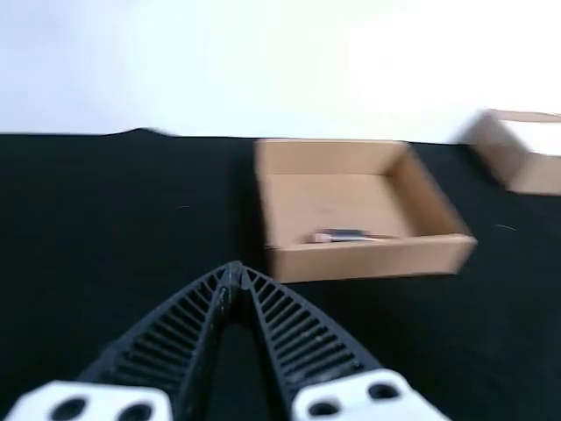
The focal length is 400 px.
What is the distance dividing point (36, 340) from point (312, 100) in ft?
1.067

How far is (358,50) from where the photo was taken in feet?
1.302

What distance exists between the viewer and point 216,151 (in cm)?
43.8

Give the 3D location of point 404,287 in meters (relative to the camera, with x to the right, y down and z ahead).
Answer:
(0.104, 0.064, 0.313)

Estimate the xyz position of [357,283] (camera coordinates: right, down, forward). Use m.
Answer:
(0.066, 0.061, 0.310)

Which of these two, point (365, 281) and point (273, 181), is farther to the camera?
point (273, 181)

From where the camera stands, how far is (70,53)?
0.362 m

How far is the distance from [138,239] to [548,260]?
354 millimetres

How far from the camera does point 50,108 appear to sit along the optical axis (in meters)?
0.395

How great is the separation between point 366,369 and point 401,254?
0.233 meters

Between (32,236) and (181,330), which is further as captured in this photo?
(32,236)

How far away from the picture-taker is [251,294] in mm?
109

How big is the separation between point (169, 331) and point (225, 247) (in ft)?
0.780

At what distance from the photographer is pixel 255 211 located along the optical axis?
1.213 ft

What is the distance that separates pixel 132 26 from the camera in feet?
1.167

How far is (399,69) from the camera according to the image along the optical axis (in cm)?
41.5

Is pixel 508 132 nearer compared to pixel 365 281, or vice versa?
pixel 365 281

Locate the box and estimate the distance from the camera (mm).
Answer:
(368,258), 298 mm
